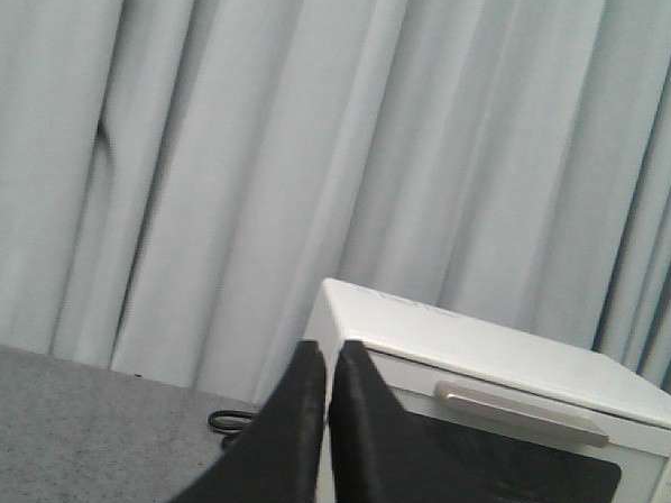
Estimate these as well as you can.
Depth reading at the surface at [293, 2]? approximately 67.1 cm
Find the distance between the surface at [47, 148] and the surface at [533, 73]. approximately 61.4 cm
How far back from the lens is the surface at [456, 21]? approximately 69.6 cm
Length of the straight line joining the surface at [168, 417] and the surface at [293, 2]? approximately 51.0 cm
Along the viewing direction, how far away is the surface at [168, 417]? approximately 63.0 cm
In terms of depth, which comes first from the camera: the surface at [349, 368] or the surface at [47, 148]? the surface at [349, 368]
